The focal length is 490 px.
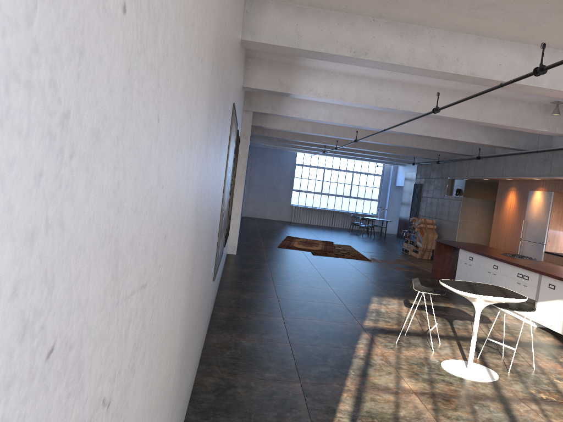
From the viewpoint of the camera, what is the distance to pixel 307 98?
8987 mm

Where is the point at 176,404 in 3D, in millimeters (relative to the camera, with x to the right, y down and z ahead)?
(-722, 1051, 2793)

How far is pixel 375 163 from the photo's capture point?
25.4 meters

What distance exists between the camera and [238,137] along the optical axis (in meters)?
10.0

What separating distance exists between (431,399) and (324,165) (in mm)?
21052

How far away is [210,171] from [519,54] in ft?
15.5

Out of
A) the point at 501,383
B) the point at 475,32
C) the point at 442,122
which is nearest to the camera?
the point at 501,383

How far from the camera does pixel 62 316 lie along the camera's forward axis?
73 centimetres

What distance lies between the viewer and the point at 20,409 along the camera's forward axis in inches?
24.0

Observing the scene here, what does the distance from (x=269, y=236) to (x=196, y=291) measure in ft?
44.8

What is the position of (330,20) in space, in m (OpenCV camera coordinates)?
(0.33, -2.43, 5.86)

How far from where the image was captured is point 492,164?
13.2 metres

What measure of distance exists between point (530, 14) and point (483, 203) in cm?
1033

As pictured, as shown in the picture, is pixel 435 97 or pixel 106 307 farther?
pixel 435 97

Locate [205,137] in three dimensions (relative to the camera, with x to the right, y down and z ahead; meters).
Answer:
(-0.54, -0.47, 2.71)

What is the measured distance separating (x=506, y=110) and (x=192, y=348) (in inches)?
312

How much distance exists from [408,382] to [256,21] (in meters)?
4.39

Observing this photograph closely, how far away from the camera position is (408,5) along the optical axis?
5.40 meters

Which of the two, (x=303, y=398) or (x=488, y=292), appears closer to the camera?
(x=303, y=398)

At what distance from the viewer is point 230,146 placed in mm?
6020

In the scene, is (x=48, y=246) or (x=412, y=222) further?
(x=412, y=222)

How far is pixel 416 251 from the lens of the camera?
1608 centimetres

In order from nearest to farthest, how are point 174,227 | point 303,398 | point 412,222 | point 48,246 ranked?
point 48,246, point 174,227, point 303,398, point 412,222
